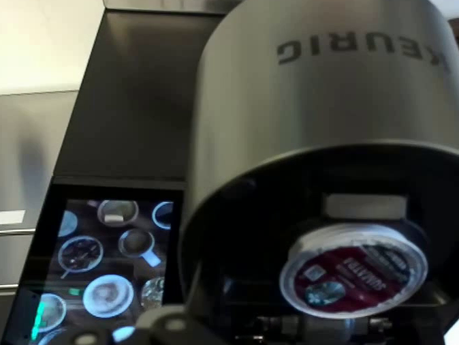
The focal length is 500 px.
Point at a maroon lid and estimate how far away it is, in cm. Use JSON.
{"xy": [353, 272], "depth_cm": 17.3}
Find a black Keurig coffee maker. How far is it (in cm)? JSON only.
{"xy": [340, 95], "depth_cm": 14.8}
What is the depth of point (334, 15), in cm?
16.9
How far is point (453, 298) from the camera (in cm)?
20.5
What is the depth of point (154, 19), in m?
0.37
